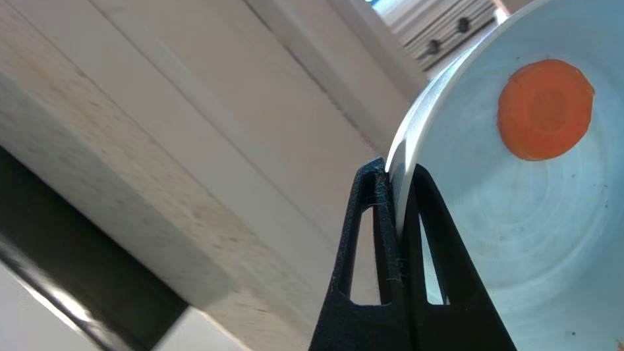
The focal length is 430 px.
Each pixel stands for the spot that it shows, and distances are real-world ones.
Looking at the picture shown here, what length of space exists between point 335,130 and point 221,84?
5.40 inches

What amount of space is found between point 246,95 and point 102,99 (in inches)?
5.16

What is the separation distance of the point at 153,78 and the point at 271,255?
0.134m

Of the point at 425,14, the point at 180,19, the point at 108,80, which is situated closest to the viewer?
the point at 108,80

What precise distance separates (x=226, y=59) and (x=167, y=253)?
0.599 feet

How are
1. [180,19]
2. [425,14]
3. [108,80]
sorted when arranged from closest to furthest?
[108,80], [180,19], [425,14]

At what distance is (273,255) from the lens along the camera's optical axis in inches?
9.58

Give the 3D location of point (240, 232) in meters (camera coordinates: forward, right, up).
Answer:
(0.240, -0.039, -0.032)

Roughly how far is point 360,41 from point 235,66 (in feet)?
0.993

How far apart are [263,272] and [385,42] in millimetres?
478

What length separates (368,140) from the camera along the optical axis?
1.532 feet

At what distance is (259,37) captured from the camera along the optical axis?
425mm

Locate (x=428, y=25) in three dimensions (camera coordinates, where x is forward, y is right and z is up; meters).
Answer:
(4.081, 1.118, 1.435)

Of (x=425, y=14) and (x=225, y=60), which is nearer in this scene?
(x=225, y=60)

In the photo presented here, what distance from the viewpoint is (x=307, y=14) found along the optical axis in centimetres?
52.0

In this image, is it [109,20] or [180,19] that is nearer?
[109,20]

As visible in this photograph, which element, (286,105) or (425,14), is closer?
(286,105)

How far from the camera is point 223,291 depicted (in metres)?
0.240

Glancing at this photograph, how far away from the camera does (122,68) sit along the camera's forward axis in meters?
0.263

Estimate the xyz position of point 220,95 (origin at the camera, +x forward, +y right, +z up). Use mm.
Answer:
(325, -66, 58)

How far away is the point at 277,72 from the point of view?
1.360 ft

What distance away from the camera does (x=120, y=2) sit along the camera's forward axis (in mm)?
298

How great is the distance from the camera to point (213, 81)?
33.0cm
